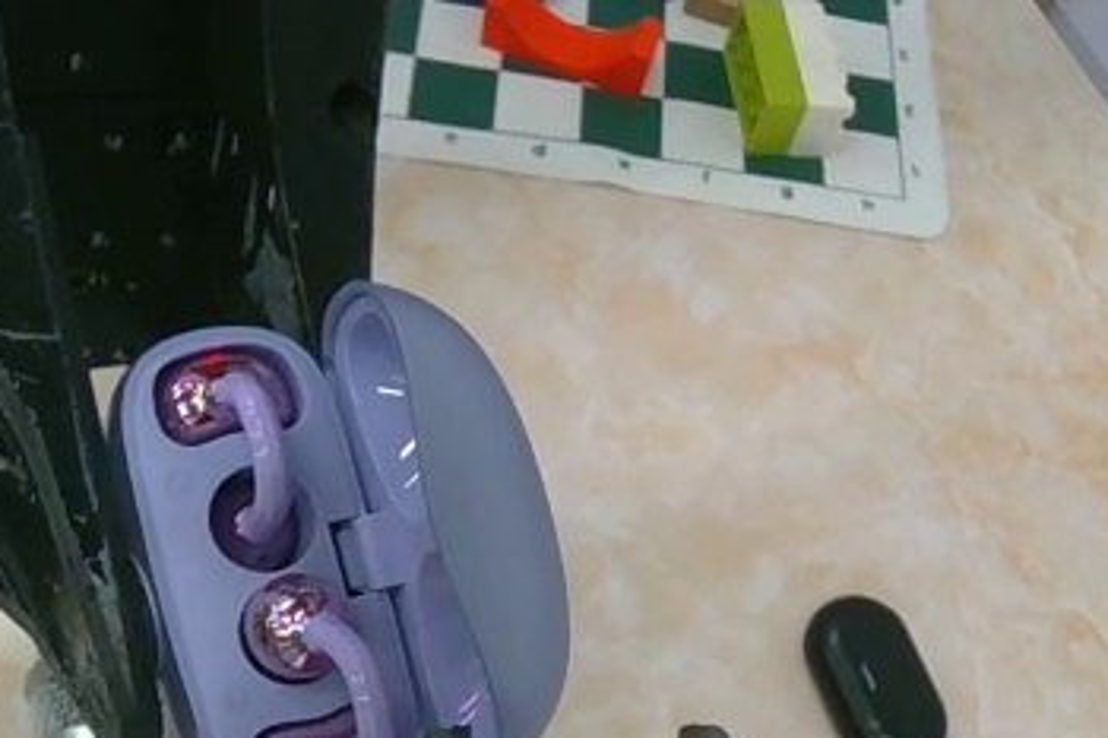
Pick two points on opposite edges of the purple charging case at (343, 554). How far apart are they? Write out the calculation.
Real size: about 4.8 cm
Edge pixels: (153, 606), (545, 500)
Size in the image = sqrt((545 - 153)^2 + (606 - 500)^2) = 406 px
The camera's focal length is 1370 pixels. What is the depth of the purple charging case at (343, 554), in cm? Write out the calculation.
Depth = focal length * real size / size in the image = 1370 * 4.8 / 406 = 16.2 cm
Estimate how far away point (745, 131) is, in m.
0.61
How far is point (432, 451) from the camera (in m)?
0.16
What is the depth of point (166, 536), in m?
0.16
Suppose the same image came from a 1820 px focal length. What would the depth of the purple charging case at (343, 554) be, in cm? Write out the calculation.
Depth = focal length * real size / size in the image = 1820 * 4.8 / 406 = 21.5 cm
